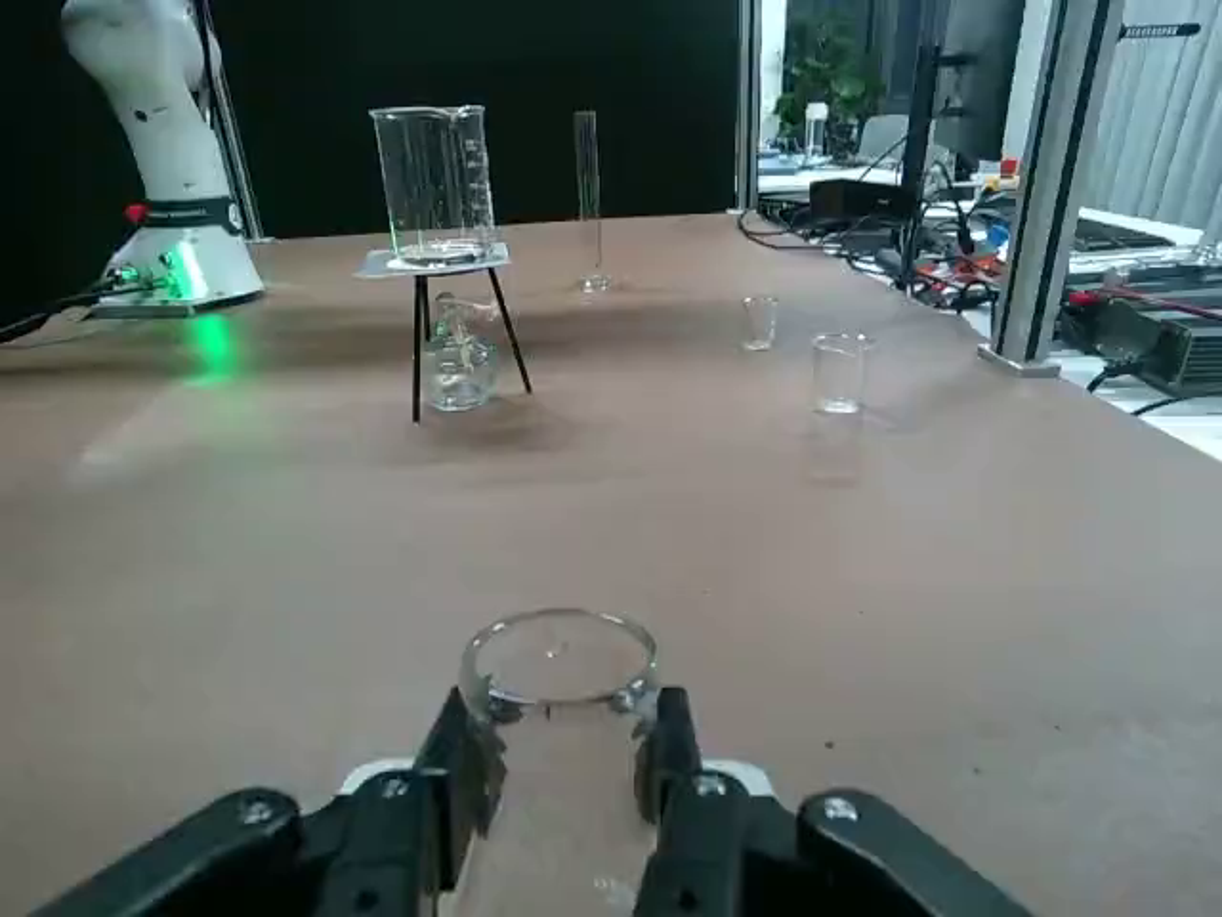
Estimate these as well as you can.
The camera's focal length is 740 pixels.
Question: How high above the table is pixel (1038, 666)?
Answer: It's 0.0 centimeters up.

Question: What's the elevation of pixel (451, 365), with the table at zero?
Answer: It's 3.9 centimeters up.

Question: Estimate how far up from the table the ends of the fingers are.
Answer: I'd estimate 12.4 centimeters.

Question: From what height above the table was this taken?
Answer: The camera is at 24.0 centimeters.

